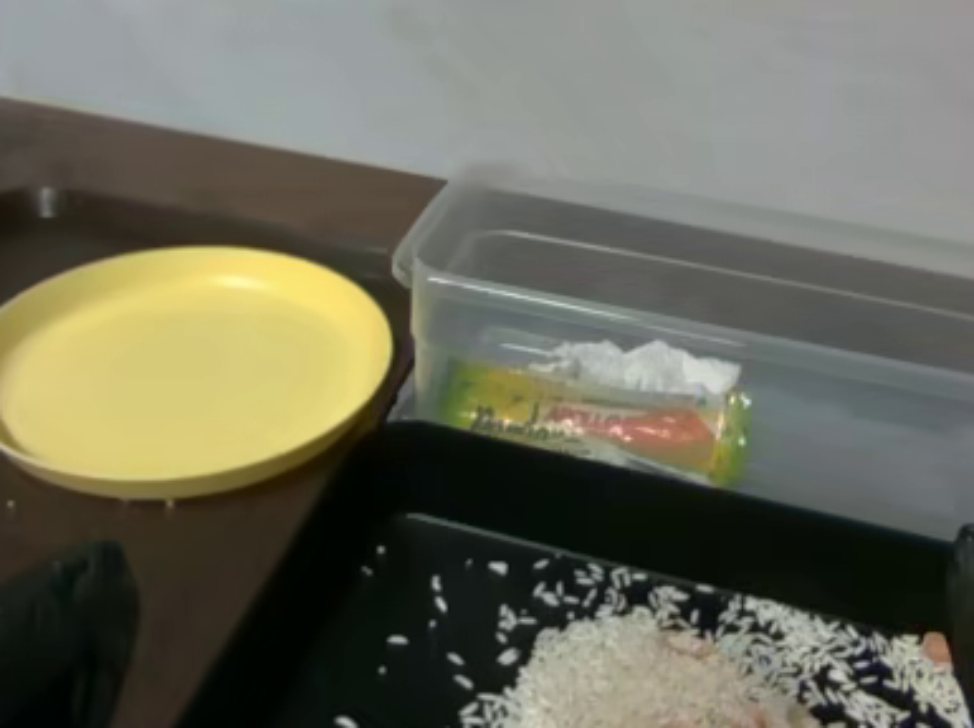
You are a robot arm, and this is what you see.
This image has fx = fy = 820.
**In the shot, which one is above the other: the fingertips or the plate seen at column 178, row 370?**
the plate seen at column 178, row 370

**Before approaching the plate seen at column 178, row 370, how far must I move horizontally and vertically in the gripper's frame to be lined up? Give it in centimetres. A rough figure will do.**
16 cm left and 12 cm down

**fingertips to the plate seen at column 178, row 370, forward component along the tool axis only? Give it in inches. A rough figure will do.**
10 in

